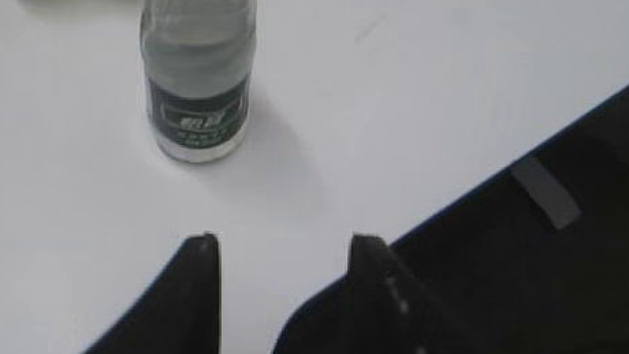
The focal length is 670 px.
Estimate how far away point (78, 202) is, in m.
0.364
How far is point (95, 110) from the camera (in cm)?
39.7
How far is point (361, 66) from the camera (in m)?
0.425
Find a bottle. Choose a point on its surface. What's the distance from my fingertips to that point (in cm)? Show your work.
Where the fingertips would meet: pixel (282, 301), depth ≈ 12.0 cm
Bottle: pixel (198, 18), depth ≈ 27.7 cm
Ahead = object depth - fingertip depth = 27.7 - 12.0 = 15.7 cm
Right of the fingertips ≈ -3.1 cm
Down from the fingertips ≈ -7.0 cm
Total distance = √(ahead² + right² + down²) = √(15.7² + (-3.1)² + (-7.0)²) = 17.5 cm
